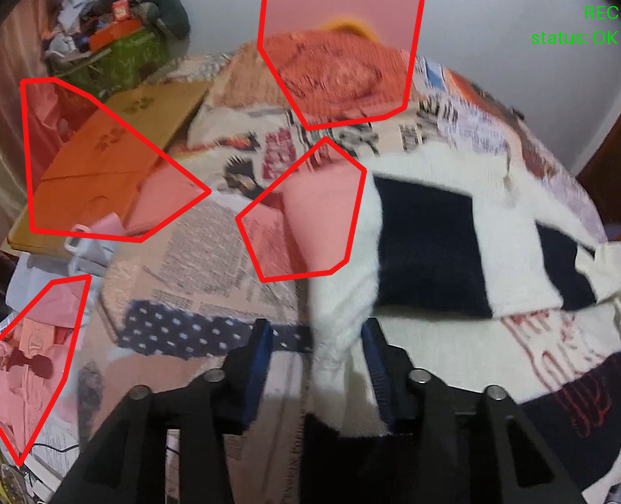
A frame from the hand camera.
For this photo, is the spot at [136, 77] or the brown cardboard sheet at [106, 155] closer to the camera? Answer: brown cardboard sheet at [106, 155]
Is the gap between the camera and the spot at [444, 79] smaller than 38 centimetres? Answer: no
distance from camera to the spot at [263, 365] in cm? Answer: 9.5
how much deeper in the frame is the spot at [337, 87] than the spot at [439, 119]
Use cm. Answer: 10.6
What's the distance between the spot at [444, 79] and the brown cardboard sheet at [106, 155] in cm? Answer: 79.3
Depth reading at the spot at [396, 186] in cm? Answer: 22.1
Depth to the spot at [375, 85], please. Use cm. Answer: 43.8
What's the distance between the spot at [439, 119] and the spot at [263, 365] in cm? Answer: 44.1
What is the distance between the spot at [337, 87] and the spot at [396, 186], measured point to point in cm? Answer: 37.2
